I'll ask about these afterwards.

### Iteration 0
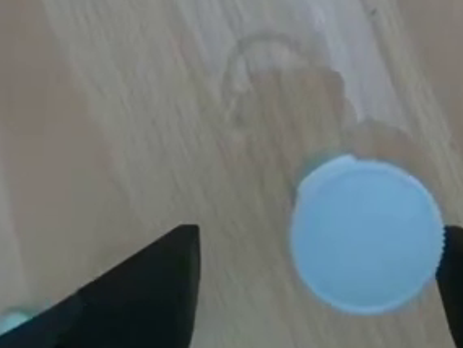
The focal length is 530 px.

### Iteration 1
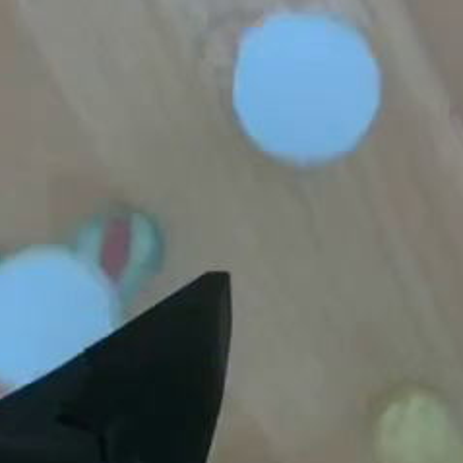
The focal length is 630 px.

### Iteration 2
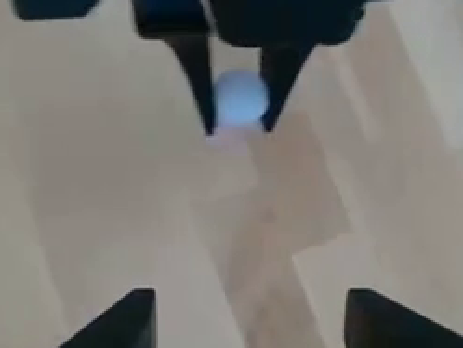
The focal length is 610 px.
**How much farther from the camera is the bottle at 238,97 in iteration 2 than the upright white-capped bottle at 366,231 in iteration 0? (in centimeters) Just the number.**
19.4

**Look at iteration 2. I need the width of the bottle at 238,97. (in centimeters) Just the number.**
2.3

